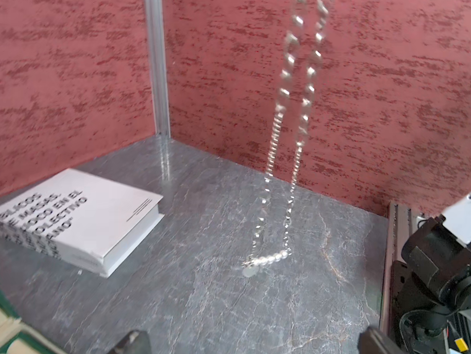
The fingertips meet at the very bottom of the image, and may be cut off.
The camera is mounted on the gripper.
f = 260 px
gripper has to go right for the white book at <83, 218>? No
How far is the white book at <83, 218> in front of your fingers, counting only the direction they point? 29.8 centimeters
